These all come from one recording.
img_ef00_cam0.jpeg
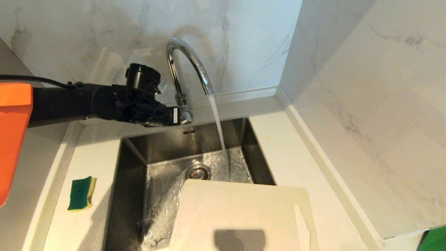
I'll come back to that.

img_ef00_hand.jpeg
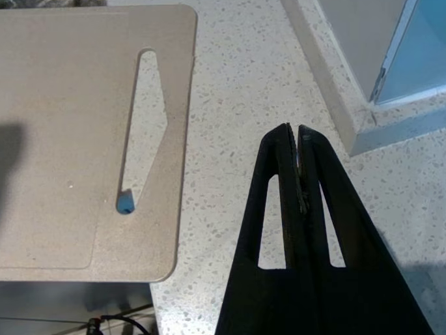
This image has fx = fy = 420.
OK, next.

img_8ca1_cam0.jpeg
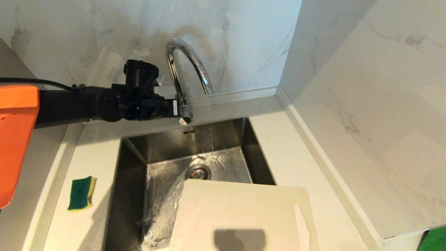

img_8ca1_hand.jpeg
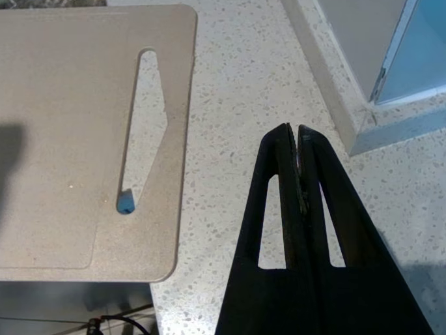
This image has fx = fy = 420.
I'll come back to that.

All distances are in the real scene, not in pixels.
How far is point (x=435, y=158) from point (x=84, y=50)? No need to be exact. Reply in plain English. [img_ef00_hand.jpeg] From point (x=435, y=158) to point (x=84, y=50) it is 31 centimetres.
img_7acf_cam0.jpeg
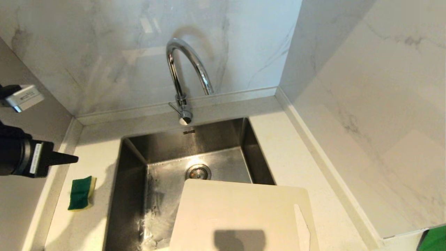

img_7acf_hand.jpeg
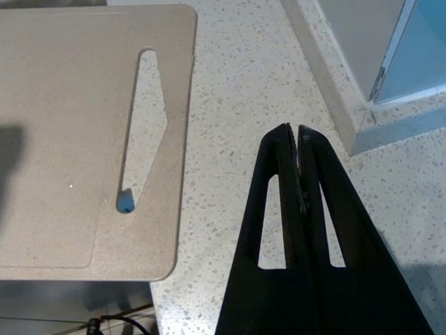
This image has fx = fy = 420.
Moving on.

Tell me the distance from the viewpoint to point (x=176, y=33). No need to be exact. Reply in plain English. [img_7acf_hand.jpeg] The distance from the camera to point (x=176, y=33) is 37 centimetres.
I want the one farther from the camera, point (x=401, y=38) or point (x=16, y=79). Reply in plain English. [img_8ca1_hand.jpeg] From the camera's viewpoint, the farther of point (x=401, y=38) and point (x=16, y=79) is point (x=16, y=79).
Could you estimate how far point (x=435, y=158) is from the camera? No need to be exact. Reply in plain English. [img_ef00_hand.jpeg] The camera sees point (x=435, y=158) at a depth of 32 centimetres.
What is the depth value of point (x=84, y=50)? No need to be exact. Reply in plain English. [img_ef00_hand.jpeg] The photo places point (x=84, y=50) at a depth of 37 centimetres.
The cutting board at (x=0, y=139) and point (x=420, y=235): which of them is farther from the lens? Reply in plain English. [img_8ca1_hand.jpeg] As for the cutting board at (x=0, y=139) and point (x=420, y=235), the farther away is the cutting board at (x=0, y=139).
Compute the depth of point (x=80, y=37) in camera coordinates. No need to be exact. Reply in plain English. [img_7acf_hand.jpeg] The camera is separated from point (x=80, y=37) by 38 centimetres.
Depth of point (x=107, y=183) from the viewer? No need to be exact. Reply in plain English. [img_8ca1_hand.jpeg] The camera sees point (x=107, y=183) at a depth of 31 centimetres.
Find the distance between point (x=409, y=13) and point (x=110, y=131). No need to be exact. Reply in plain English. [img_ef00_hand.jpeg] The real-world distance between point (x=409, y=13) and point (x=110, y=131) is approximately 23 centimetres.
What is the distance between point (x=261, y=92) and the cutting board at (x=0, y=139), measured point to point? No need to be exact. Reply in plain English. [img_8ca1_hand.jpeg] Between point (x=261, y=92) and the cutting board at (x=0, y=139), the distance is 21 centimetres.
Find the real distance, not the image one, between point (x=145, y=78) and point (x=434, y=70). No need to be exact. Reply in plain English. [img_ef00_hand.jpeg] The direct distance between point (x=145, y=78) and point (x=434, y=70) works out to 23 centimetres.
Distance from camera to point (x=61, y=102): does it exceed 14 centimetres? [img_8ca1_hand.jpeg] Yes
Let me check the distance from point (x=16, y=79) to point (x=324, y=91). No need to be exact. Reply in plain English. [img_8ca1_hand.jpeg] Point (x=324, y=91) lies at a distance from point (x=16, y=79) of about 26 centimetres.
